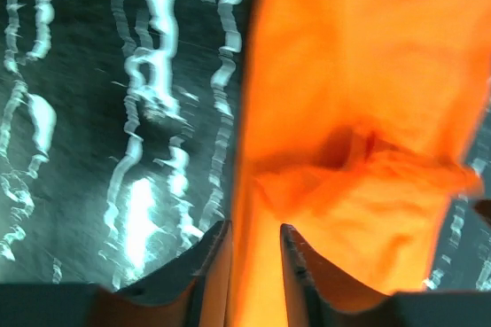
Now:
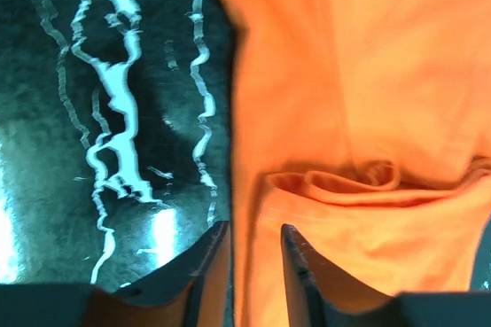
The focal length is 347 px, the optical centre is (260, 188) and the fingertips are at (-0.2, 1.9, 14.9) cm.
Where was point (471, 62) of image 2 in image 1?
[449, 46]
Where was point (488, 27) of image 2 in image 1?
[465, 18]
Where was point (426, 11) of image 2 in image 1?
out of view
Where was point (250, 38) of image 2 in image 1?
out of view
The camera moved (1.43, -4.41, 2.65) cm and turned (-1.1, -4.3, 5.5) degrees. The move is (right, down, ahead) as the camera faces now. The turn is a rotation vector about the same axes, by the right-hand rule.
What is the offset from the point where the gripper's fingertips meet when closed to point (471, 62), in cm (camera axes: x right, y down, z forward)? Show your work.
In image 1: (449, 46)
Lens distortion: small
Without the rotation = (449, 46) rotated by (1.1, 4.3, -5.5) degrees = (470, 12)
Disparity in y = 12 - 62 = -50 px
Pixels from centre = 12 - 188 = -176 px
Depth = (focal length * move down - pixels from centre * move ahead) / disparity = (347 * (-4.41) - (-176) * 2.65) / (-50) = (-1530.27 - (-466.4)) / (-50) = -1063.87 / (-50) = 21.3 cm
Right of the camera ~ 13.2 cm
Down from the camera ~ -7.8 cm
Offset = (right, down, depth) - fingertips = (13.2, -7.8, 21.3) - (-0.2, 1.9, 14.9) = (13.4, -9.7, 6.4) cm
Between the fingers? no
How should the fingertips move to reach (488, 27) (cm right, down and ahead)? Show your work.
In image 1: (465, 18)
Lens distortion: small
Without the rotation = (465, 18) rotated by (1.1, 4.3, -5.5) degrees = (485, -20)
Disparity in y = -20 - 27 = -47 px
Pixels from centre = -20 - 188 = -208 px
Depth = (focal length * move down - pixels from centre * move ahead) / disparity = (347 * (-4.41) - (-208) * 2.65) / (-47) = (-1530.27 - (-551.2)) / (-47) = -979.07 / (-47) = 20.8 cm
Right of the camera ~ 13.9 cm
Down from the camera ~ -9.8 cm
Offset = (right, down, depth) - fingertips = (13.9, -9.8, 20.8) - (-0.2, 1.9, 14.9) = (14.1, -11.7, 5.9) cm
Between the fingers? no
